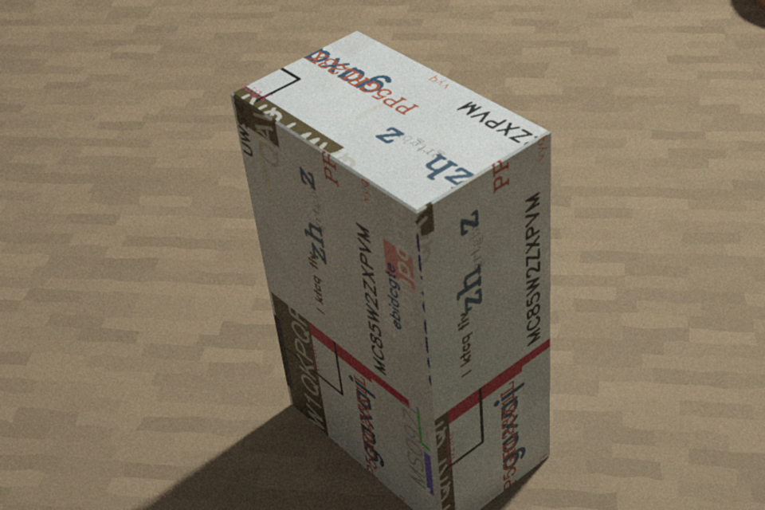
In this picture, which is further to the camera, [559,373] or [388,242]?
[559,373]

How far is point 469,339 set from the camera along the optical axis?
43.9cm

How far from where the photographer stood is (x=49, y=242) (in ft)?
2.187

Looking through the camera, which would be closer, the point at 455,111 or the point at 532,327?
the point at 455,111

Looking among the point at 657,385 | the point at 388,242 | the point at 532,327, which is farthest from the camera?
the point at 657,385

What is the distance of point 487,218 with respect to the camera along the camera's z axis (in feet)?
1.352

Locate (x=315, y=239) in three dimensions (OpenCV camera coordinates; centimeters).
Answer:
(-2.5, -0.6, 45.3)

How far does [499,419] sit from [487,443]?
11 mm

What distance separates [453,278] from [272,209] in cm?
9.0

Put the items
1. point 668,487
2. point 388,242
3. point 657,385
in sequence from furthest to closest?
point 657,385 → point 668,487 → point 388,242

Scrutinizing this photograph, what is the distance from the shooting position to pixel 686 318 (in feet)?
1.898

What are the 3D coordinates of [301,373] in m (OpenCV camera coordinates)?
(-0.035, 0.052, 0.529)

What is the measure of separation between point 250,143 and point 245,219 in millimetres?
213

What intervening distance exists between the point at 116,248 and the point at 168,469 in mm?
166

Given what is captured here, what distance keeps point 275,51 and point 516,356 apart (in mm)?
401

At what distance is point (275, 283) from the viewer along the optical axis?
503 millimetres

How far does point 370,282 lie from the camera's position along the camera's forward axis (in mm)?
435

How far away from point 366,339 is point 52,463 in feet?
0.571

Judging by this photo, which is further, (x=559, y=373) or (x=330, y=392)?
(x=559, y=373)

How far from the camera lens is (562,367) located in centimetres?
56.1

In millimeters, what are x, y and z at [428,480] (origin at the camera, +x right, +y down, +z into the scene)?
(18, 89, 478)

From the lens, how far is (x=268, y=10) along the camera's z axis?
849mm

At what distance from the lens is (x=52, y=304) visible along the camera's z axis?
2.056 feet
